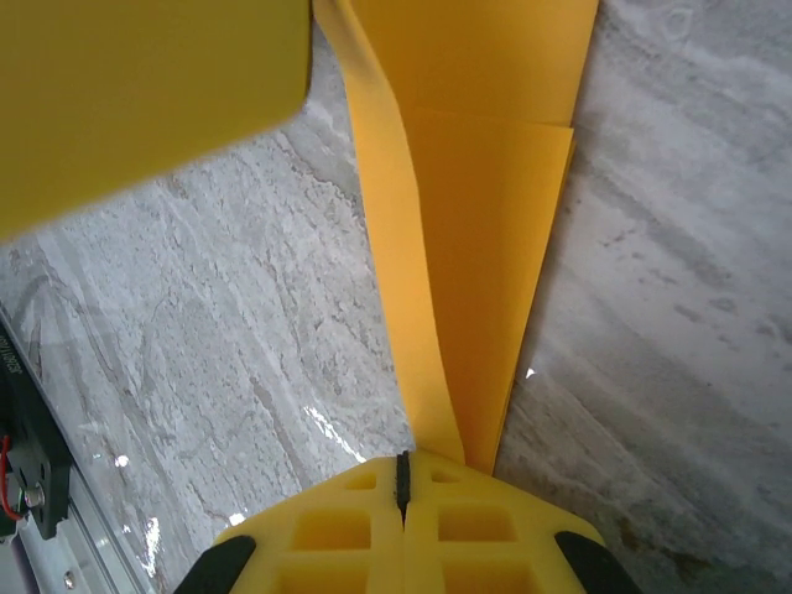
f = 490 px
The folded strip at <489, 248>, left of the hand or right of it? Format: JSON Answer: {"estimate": "right"}
